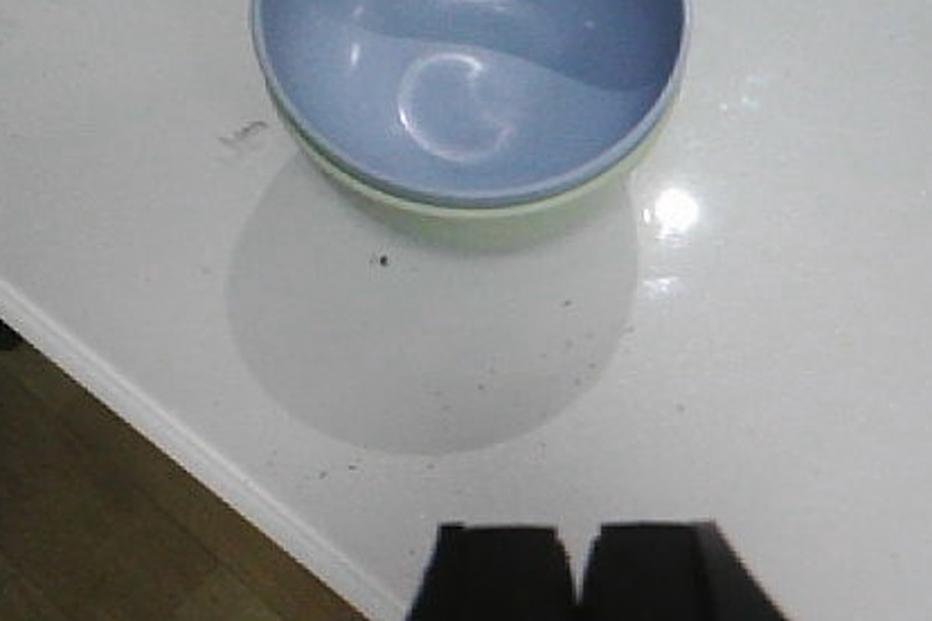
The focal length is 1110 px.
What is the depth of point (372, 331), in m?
0.371
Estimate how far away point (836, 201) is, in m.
0.402
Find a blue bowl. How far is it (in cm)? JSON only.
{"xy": [471, 19], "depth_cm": 39.9}
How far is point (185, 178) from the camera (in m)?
0.395
